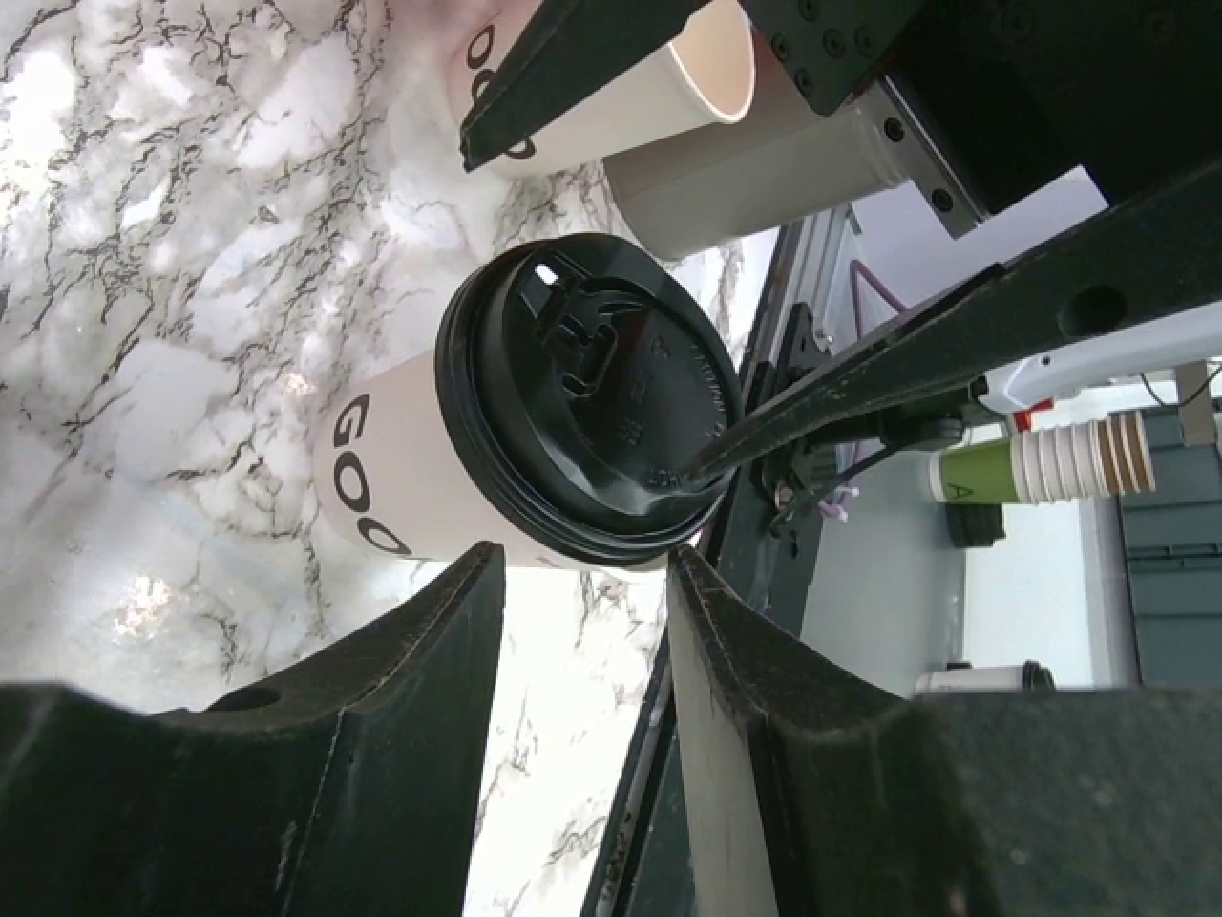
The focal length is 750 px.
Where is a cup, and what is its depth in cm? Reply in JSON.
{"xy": [575, 381], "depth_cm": 18.0}
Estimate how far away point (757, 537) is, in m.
0.514
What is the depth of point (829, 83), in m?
0.169
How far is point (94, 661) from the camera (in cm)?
19.1
